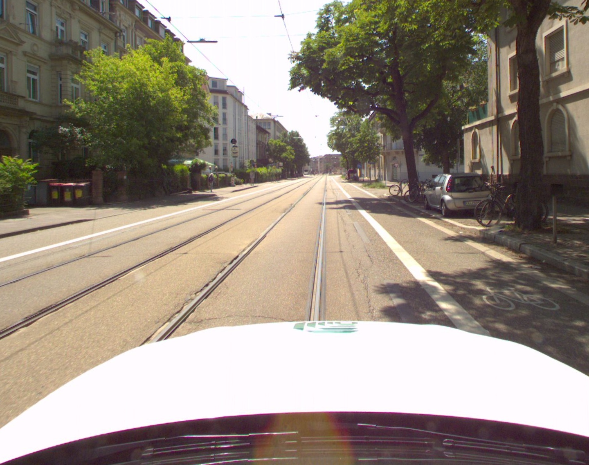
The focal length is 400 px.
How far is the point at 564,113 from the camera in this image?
13698 mm

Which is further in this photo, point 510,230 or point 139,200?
point 139,200

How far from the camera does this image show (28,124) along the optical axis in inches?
917

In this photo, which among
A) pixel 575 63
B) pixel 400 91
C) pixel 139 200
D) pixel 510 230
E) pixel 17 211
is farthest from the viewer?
pixel 139 200

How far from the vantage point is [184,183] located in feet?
105

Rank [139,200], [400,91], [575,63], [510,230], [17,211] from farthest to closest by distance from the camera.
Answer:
[139,200]
[400,91]
[17,211]
[575,63]
[510,230]

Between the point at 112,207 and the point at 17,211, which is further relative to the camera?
the point at 112,207

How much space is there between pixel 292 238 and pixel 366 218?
13.1 ft

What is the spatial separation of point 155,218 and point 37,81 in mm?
17117

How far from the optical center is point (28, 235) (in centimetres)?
1075

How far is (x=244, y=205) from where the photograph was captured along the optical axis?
1827 cm

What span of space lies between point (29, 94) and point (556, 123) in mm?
27657

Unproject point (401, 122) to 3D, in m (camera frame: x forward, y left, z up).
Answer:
(20.42, -5.77, 5.82)

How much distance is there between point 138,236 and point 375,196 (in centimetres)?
1613

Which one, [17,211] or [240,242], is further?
[17,211]

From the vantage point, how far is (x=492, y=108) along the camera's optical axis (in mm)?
19649

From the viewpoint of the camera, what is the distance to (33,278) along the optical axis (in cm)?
620

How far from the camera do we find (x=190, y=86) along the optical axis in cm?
2579

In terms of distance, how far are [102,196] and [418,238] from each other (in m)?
17.0

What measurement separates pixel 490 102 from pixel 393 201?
7.81 metres

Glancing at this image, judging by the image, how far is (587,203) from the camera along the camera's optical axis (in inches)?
503

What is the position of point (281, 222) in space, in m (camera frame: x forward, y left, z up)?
(11.91, 0.35, 0.33)

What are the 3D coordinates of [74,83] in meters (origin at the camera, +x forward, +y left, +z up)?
(25.97, 14.45, 9.72)
